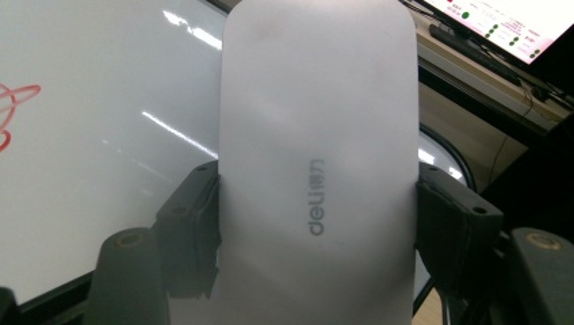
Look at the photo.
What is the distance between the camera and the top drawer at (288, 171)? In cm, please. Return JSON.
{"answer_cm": null}
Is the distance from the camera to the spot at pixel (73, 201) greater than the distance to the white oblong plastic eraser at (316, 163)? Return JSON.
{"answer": true}
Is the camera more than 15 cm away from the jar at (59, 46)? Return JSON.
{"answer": null}
